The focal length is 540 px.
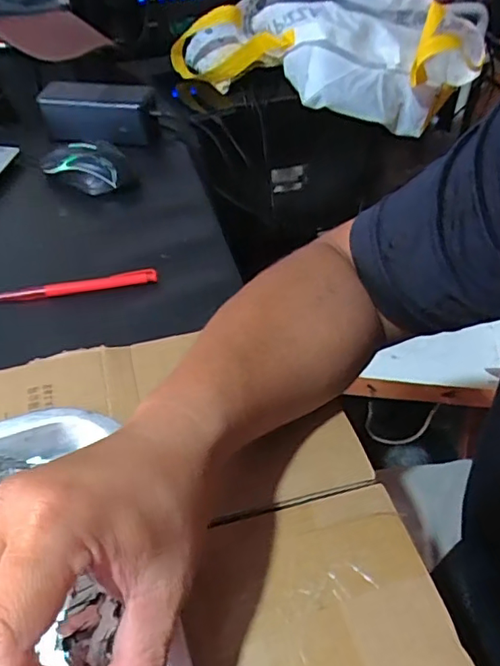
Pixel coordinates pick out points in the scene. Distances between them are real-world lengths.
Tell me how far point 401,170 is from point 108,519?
3.245 ft

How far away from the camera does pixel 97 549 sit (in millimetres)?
190

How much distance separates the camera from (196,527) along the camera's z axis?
0.22 meters

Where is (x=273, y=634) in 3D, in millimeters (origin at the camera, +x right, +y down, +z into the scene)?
(12, 157, 266)

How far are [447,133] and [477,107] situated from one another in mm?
75

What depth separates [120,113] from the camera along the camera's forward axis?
2.070ft

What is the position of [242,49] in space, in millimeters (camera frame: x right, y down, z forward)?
(-10, -403, 804)

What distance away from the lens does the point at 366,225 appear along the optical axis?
0.38 m

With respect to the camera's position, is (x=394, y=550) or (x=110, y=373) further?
(x=110, y=373)

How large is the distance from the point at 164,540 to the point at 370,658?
13.4cm

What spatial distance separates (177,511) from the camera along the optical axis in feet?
0.71

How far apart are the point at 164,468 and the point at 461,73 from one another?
0.82 meters

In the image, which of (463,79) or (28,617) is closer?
(28,617)

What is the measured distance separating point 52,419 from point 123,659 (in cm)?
16.9

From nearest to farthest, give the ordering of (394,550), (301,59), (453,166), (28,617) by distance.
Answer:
(28,617)
(394,550)
(453,166)
(301,59)

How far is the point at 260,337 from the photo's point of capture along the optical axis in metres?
0.32

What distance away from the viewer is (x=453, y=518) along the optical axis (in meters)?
0.50

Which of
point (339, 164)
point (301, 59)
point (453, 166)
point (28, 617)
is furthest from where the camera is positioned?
point (339, 164)

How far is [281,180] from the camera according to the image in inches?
36.49

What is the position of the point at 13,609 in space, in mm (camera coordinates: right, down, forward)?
(-76, 89, 168)

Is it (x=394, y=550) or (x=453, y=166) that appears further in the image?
(x=453, y=166)

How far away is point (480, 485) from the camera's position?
0.37 m

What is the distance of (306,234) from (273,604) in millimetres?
778
